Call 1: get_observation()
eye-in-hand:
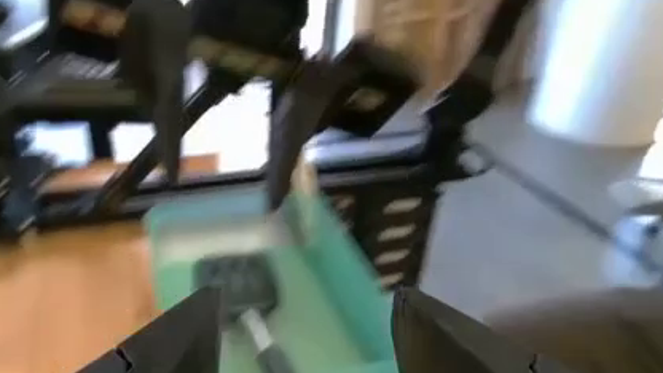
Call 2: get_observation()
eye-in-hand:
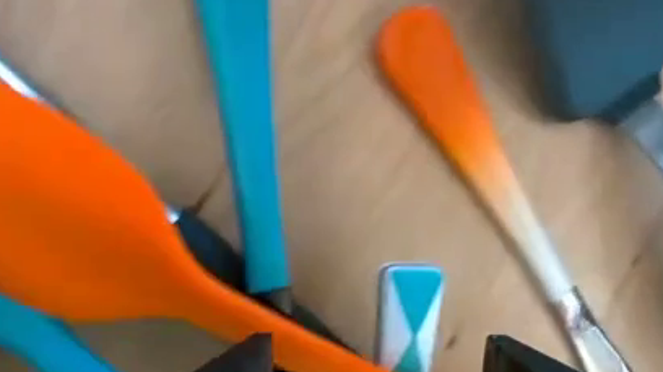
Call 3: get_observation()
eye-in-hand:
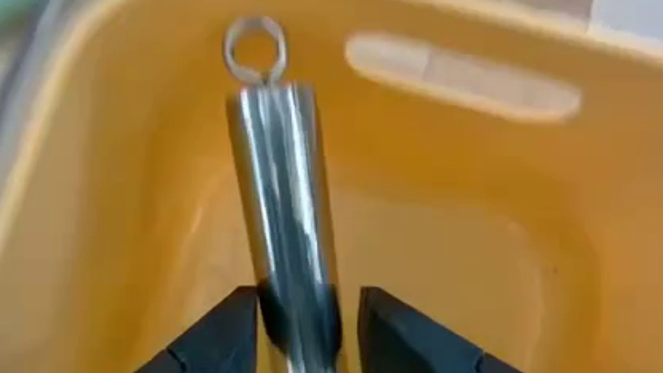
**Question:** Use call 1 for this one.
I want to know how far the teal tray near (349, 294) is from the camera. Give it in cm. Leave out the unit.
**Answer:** 49.3

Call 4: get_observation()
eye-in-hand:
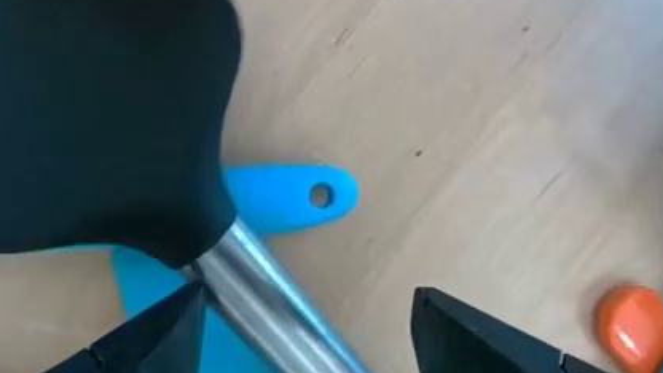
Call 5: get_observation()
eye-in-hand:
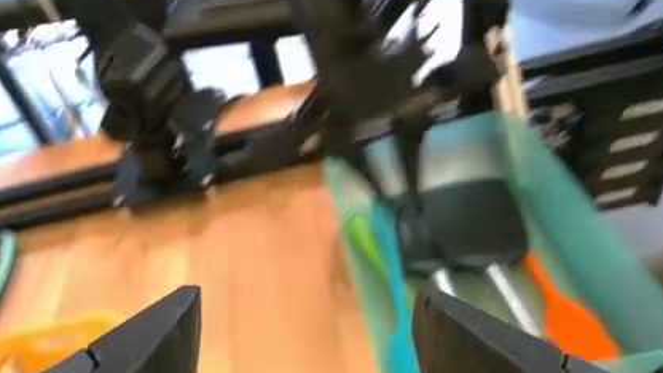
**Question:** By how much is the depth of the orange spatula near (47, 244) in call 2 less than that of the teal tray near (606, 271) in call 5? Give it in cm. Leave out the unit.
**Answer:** 27.2

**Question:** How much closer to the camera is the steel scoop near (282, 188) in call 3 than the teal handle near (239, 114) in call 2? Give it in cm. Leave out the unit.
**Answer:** 3.5

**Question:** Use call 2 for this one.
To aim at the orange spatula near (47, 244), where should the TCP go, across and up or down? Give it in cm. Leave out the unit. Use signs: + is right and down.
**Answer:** -6.7, -2.3

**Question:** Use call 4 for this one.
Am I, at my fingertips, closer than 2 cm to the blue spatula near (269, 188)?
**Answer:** no

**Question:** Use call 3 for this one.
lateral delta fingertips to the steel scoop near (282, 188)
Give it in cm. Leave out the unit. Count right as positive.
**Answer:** -0.5

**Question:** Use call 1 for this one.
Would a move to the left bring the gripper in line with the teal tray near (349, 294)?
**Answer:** no

